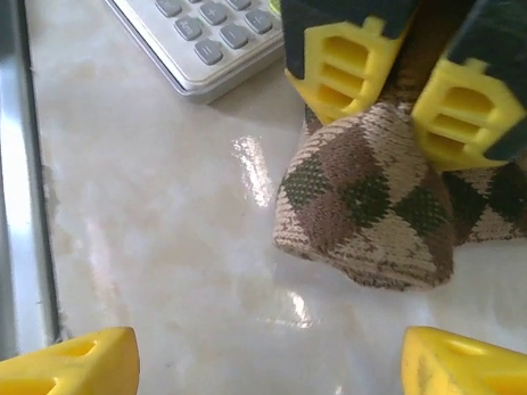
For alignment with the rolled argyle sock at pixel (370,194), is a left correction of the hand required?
no

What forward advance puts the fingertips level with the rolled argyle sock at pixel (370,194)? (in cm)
2.6 cm.

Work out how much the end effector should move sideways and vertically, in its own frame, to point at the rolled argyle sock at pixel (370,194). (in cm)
Right 2.4 cm and up 2.3 cm.

